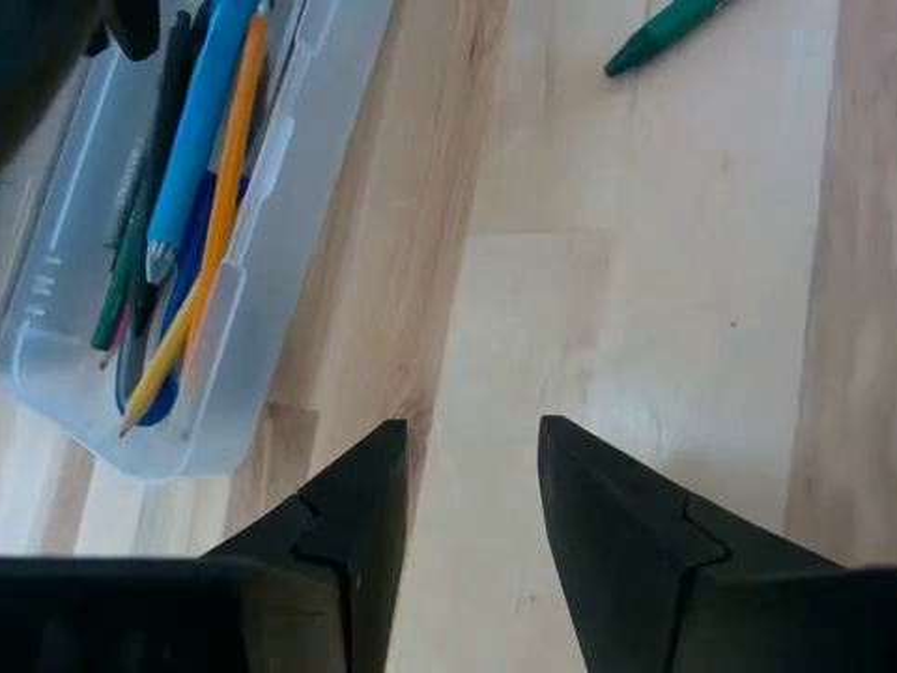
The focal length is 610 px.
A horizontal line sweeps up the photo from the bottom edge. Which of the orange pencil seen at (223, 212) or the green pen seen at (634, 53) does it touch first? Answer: the orange pencil
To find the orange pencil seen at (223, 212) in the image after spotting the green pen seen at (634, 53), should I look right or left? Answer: left
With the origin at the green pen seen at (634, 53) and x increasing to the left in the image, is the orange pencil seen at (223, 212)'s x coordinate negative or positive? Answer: positive
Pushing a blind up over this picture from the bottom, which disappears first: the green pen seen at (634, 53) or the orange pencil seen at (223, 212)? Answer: the orange pencil
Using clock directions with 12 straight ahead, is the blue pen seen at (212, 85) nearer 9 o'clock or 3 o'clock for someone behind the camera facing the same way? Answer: 9 o'clock
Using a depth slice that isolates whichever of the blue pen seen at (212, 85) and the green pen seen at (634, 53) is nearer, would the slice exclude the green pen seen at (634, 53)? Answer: no
